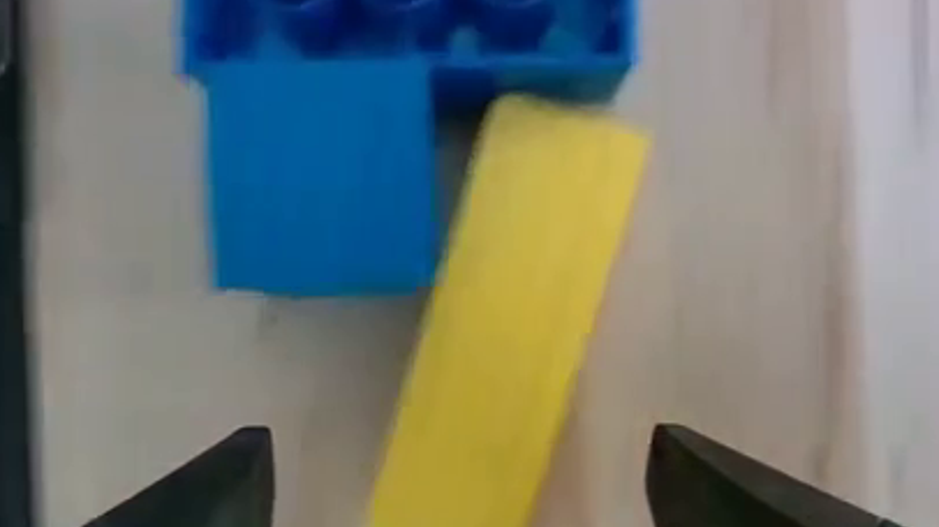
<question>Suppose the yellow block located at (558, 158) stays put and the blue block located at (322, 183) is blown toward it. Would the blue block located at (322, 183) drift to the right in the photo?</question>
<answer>yes</answer>
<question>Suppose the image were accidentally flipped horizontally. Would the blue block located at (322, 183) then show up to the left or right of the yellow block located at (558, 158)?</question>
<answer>right</answer>
